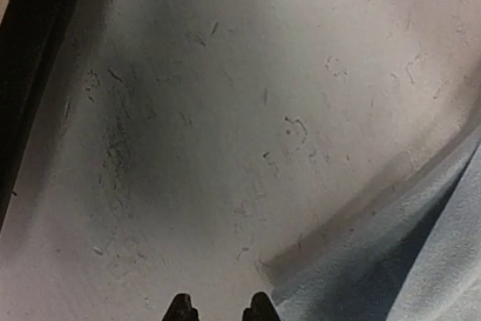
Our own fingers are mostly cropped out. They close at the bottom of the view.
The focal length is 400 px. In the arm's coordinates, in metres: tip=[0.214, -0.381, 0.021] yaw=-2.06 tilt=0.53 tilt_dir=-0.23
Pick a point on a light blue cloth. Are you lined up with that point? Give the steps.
Light blue cloth: pixel (417, 300)
Where the gripper would land: (232, 286)
Error right in the image: about 0.051 m
Error up in the image: about 0.002 m
Image right, in the arm's axes = (cos(yaw), sin(yaw)) = (cos(-2.06), sin(-2.06)) = (-0.470, -0.883)
Image up, in the arm's axes = (-sin(yaw), cos(yaw)) = (0.883, -0.470)
Move = error right * image right + error up * image up = 0.051 * (-0.470, -0.883) + 0.002 * (0.883, -0.470) = (-0.022, -0.046) m
Target = tip + move = (0.214, -0.381) + (-0.022, -0.046) = (0.192, -0.427) m
Distance to move = sqrt((-0.022)^2 + (-0.046)^2) = 0.051 m
Lined up (within 0.02 m)? 0.051 >= 0.02, so no
